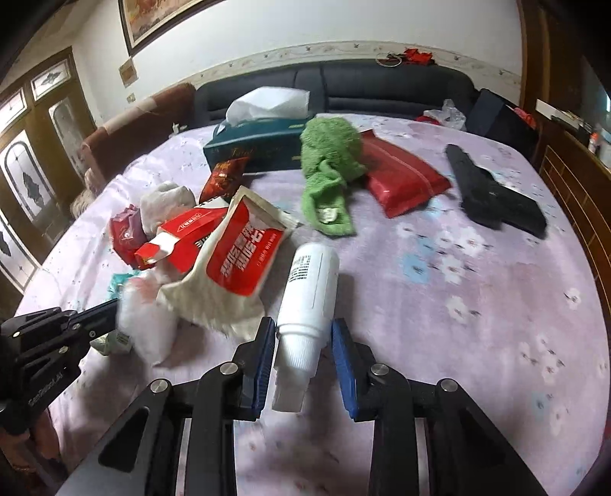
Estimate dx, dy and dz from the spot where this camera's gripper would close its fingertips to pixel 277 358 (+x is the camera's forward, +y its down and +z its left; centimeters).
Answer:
(-1.9, 1.1, 1.3)

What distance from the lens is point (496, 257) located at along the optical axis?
14.8 centimetres

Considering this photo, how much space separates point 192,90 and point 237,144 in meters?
1.830

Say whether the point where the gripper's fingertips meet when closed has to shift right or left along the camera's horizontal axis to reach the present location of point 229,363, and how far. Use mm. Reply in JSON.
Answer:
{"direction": "left", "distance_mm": 28}

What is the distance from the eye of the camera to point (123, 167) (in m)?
1.111

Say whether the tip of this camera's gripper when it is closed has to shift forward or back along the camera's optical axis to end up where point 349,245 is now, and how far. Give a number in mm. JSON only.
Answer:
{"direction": "forward", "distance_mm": 54}

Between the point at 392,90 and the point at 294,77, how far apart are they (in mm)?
535

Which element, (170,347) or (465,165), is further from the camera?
(465,165)

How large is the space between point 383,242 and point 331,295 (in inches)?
3.21

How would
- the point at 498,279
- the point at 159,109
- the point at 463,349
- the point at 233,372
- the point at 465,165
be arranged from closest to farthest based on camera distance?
the point at 233,372
the point at 463,349
the point at 498,279
the point at 465,165
the point at 159,109

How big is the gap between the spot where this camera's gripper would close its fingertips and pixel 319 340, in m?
0.020

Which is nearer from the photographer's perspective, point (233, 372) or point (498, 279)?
point (233, 372)

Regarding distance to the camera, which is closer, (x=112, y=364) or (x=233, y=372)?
(x=233, y=372)

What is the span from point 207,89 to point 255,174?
1.587m

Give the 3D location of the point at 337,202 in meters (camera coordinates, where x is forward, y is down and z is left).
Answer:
(0.203, -0.055, -0.032)

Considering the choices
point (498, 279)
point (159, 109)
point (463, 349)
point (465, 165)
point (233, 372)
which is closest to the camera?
point (233, 372)

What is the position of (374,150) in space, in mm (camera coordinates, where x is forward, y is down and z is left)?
(246, -134, -87)

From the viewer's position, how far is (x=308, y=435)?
101 millimetres

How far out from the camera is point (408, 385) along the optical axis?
0.220 ft

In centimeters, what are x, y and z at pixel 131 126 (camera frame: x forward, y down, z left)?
(102.7, -89.1, 110.7)

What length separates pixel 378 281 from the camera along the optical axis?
0.158 meters

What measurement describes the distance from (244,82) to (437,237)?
60.15 inches

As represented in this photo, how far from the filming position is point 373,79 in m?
0.857

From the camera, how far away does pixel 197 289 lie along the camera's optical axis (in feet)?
0.414

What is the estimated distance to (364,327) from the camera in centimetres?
13.8

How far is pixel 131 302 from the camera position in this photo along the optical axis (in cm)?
12.1

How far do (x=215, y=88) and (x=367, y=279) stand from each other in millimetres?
1708
